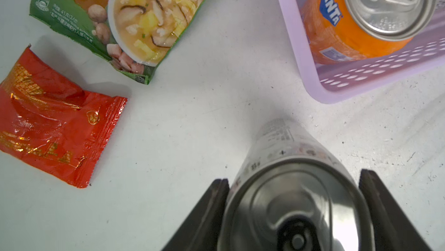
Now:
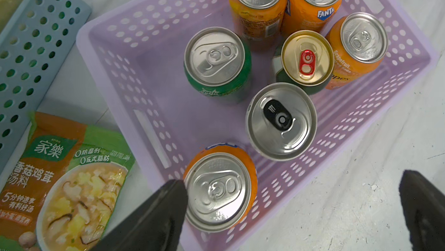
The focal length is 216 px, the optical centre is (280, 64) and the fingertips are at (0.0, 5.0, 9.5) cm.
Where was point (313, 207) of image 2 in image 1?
[403, 112]
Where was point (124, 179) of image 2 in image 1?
out of view
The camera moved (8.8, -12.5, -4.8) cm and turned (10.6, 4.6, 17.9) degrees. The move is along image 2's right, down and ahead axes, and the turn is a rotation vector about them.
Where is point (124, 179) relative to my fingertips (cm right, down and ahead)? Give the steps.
Match in image 1: out of view, so can't triangulate
Estimated depth ≈ 25.0 cm
Right of the camera ≈ -18.2 cm
Down from the camera ≈ 12.5 cm
From the fingertips = (right, down, depth) - fingertips = (-18.2, 12.5, 25.0) - (0.0, 5.0, 9.5) = (-18.2, 7.5, 15.5) cm
Would the fingertips close on that exact spot? no
